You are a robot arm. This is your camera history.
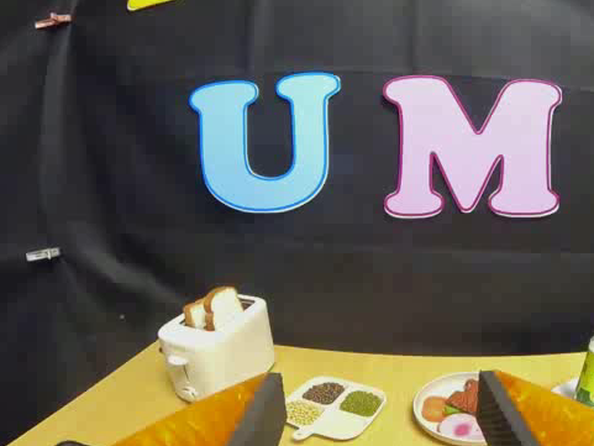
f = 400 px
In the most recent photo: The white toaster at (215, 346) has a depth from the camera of sixty-two centimetres.
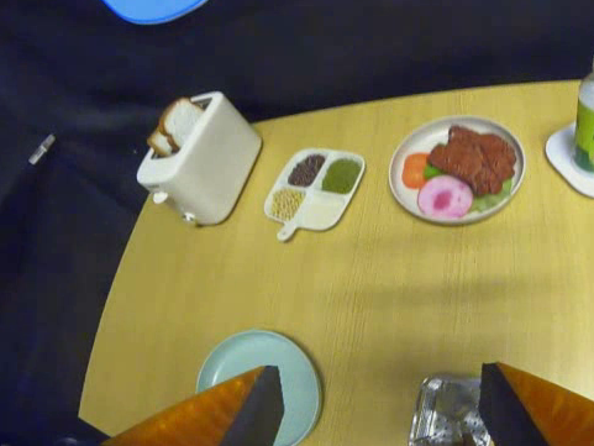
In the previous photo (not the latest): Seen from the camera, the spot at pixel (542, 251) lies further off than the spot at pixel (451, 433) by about twenty-two centimetres.
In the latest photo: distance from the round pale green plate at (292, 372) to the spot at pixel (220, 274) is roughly twenty-five centimetres
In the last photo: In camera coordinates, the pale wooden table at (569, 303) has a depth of thirty-eight centimetres.
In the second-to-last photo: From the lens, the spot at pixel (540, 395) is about ten centimetres away.
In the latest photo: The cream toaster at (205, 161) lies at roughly sixty-nine centimetres from the camera.
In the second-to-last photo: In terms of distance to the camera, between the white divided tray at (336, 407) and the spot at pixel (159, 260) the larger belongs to the spot at pixel (159, 260).
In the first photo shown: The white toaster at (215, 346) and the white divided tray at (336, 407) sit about twenty-three centimetres from each other.
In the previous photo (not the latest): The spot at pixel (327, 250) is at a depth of eighty-six centimetres.
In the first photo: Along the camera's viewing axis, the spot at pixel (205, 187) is ninety-one centimetres out.
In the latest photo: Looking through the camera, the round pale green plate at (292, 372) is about fifty centimetres away.
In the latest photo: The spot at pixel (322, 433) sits forty-four centimetres from the camera.
